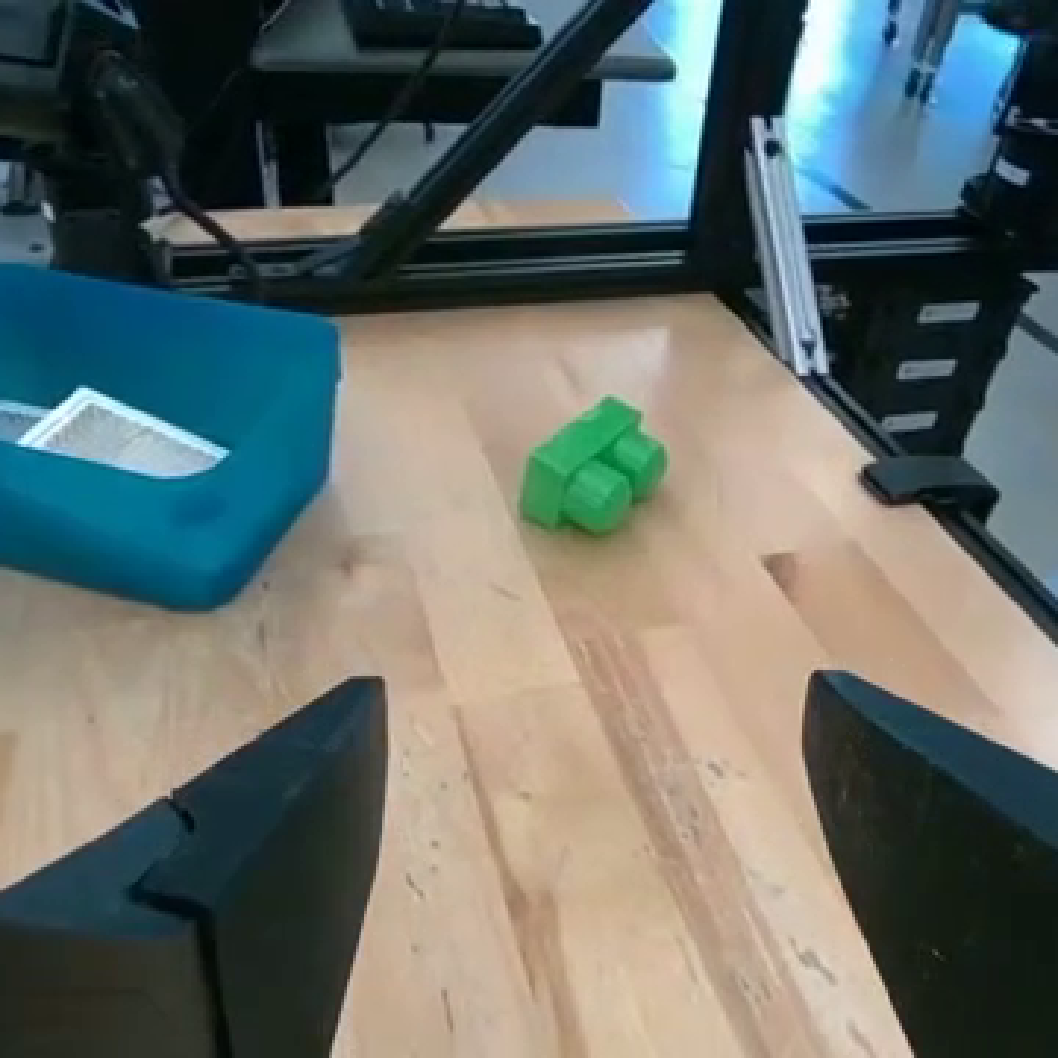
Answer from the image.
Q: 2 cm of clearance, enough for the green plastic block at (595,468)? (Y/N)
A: N
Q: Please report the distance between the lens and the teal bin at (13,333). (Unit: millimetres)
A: about 434 mm
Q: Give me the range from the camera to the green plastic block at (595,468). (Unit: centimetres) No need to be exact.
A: about 39 cm
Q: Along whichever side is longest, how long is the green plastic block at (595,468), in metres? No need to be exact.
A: about 0.06 m
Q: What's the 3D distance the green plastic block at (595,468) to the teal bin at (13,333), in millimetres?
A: about 274 mm
